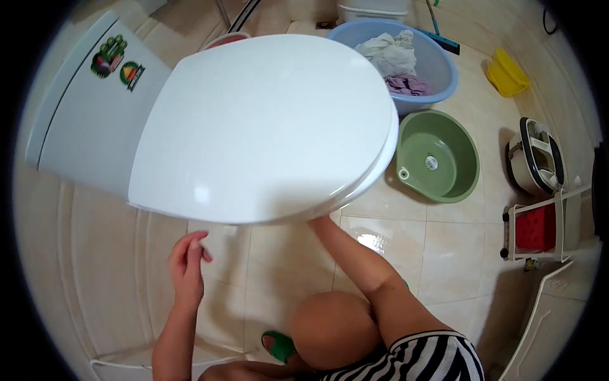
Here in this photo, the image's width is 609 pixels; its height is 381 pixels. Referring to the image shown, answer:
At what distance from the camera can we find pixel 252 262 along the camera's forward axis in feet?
2.031

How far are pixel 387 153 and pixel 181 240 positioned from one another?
0.322 m

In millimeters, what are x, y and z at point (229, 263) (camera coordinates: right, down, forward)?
(-292, 261, 634)

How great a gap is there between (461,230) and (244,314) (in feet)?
2.733

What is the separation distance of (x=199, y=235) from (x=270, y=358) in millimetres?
574

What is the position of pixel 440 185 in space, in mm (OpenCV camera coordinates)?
(468, -23, 588)

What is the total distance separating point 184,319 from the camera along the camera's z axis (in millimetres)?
215

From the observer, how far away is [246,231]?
63.9 cm

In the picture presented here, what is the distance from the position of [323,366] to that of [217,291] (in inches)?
21.60

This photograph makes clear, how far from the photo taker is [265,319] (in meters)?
0.565

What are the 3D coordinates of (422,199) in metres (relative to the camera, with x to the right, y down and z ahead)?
(0.385, 0.025, 0.591)

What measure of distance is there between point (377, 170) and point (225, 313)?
739mm

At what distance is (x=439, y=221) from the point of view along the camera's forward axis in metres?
0.564

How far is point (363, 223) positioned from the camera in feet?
2.010

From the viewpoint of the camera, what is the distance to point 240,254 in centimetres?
63.2

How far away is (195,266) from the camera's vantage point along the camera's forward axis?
0.238m

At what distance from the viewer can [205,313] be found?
2.025 feet

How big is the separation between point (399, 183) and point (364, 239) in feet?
0.720
